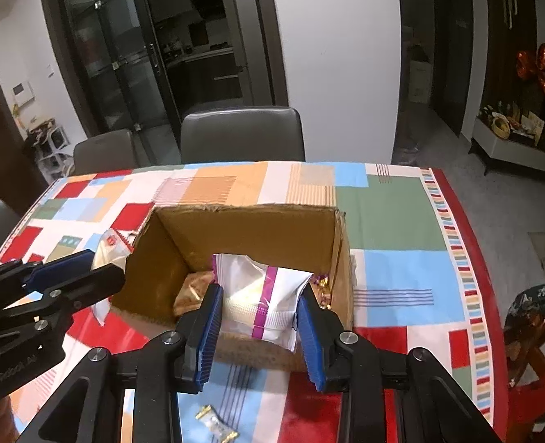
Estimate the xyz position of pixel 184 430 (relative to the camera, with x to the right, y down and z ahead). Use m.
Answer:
(-0.109, 0.272, 0.230)

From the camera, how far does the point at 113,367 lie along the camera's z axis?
0.060m

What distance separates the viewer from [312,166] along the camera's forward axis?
59.5cm

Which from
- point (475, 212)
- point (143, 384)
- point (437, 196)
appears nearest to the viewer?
point (143, 384)

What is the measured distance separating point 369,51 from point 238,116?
0.833m

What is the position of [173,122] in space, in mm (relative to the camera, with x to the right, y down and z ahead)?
(-652, -664, 1502)

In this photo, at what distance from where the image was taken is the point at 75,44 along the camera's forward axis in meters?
1.056

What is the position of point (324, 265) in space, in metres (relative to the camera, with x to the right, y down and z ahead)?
(0.071, 0.060, 0.340)

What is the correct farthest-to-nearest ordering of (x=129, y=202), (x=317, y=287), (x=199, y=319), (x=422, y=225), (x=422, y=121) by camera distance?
(x=422, y=121) > (x=129, y=202) > (x=422, y=225) > (x=317, y=287) > (x=199, y=319)

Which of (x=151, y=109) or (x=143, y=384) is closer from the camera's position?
(x=143, y=384)

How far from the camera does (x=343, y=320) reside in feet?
0.646

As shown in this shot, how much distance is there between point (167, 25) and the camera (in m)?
2.603

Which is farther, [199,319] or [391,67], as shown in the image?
[391,67]

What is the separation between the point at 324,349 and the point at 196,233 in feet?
0.916

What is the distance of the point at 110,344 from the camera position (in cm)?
32.0

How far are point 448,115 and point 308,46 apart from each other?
90.18 inches

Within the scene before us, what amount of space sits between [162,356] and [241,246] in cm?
26.7

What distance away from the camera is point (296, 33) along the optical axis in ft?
3.153

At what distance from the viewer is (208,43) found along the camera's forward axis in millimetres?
2942

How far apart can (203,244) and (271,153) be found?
1.314ft

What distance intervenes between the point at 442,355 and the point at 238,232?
33.5cm

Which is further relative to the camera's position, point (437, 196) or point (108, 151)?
point (108, 151)

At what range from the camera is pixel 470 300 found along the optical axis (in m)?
0.302
